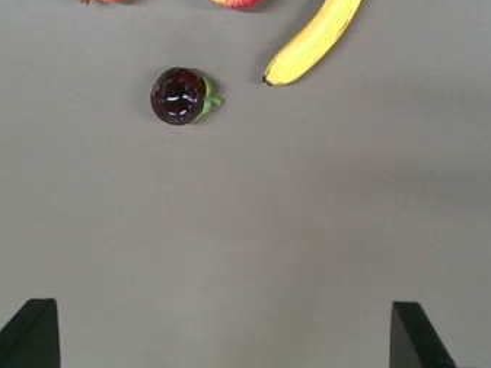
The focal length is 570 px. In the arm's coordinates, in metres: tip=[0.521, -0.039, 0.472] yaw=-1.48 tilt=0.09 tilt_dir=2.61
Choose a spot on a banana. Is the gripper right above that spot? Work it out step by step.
Banana: at (321, 32)
Where the gripper would land: (274, 103)
Error right in the image ≈ 0.050 m
Error up in the image ≈ 0.079 m
Image right, in the arm's axes = (cos(yaw), sin(yaw)) = (cos(-1.48), sin(-1.48)) = (0.091, -0.996)
Image up, in the arm's axes = (-sin(yaw), cos(yaw)) = (0.996, 0.091)
Move = error right × image right + error up × image up = 0.050 × (0.091, -0.996) + 0.079 × (0.996, 0.091) = (0.083, -0.043) m
Target = tip + move = (0.521, -0.039) + (0.083, -0.043) = (0.604, -0.082) m
Length of the move = √(0.083² + (-0.043)²) = 0.093 m
Lined up (within 0.02 m)? 0.093 ≥ 0.02, so no
